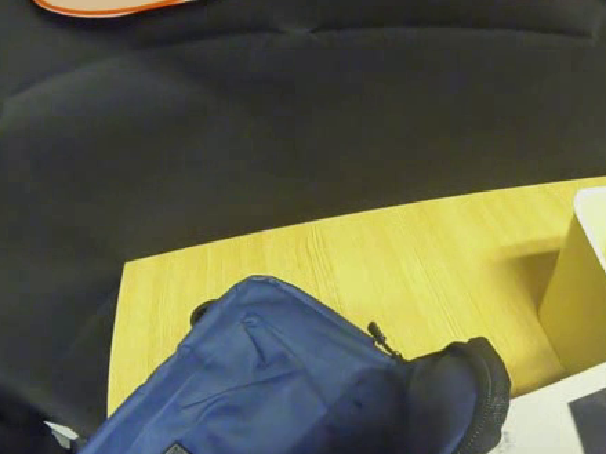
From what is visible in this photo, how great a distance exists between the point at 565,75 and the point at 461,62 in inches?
6.07

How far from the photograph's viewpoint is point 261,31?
0.415m

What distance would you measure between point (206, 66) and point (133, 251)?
330 mm

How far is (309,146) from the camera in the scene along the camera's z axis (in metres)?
0.547

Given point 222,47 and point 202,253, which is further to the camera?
point 202,253

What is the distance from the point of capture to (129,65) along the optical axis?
42.3 centimetres

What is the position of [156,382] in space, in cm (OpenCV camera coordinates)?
(-13.9, 14.9, 36.1)

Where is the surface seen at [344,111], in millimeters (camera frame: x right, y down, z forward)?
(42, -156, 509)

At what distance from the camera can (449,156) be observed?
1.916ft

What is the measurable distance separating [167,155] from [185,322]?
0.782ft

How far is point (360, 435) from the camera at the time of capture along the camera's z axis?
1.070 feet

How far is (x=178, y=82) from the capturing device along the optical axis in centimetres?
45.1

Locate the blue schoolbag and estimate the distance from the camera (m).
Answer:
[235, 440], 0.330 m

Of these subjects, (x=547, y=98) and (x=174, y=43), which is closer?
(x=174, y=43)

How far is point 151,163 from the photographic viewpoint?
1.724ft

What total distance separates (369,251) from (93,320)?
0.451 meters

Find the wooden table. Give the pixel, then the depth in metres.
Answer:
(401, 261), 0.583 metres

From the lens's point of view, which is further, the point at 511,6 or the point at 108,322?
the point at 108,322

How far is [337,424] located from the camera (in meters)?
0.336
